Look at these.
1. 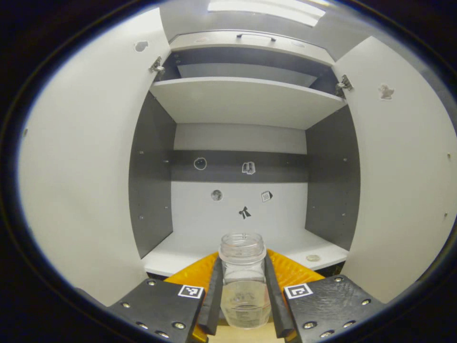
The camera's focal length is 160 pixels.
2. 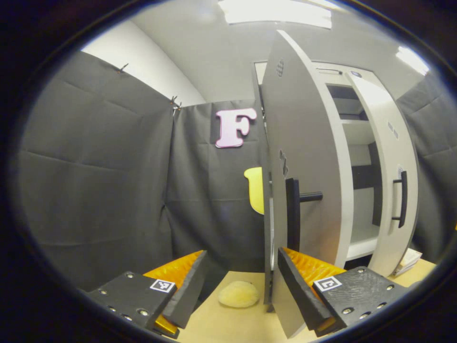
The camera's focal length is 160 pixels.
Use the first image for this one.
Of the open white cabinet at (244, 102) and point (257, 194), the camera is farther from point (257, 194).
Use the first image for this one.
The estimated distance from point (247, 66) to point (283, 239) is 663mm.
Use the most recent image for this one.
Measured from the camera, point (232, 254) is 842mm away.
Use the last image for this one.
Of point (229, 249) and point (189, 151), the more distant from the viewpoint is point (189, 151).
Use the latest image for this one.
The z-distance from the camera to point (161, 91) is 1585mm.
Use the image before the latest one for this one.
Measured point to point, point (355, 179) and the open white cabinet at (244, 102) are 369mm apart.
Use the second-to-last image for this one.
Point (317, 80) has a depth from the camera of 379mm.
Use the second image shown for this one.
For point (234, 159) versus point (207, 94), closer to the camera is point (234, 159).
